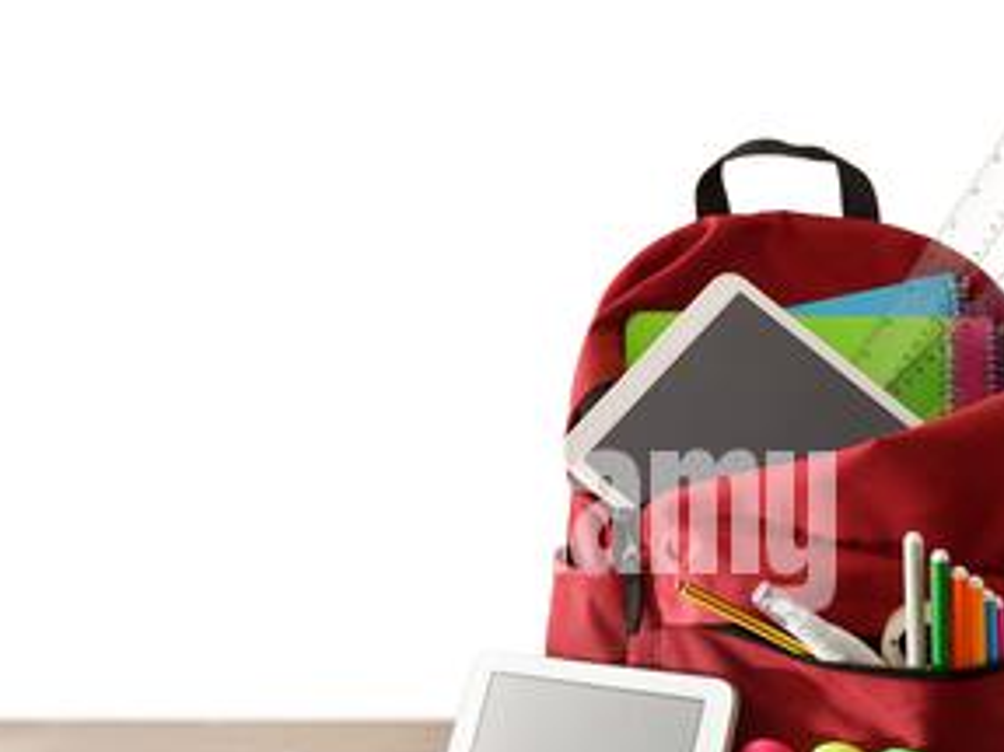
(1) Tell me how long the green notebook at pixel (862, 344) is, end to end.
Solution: 0.21 m.
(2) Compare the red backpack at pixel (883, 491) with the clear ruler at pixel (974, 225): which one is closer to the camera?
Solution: The red backpack.
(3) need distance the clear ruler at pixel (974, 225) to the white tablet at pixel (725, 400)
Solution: 0.28 m.
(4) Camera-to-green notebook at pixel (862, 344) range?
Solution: 1.69 m.
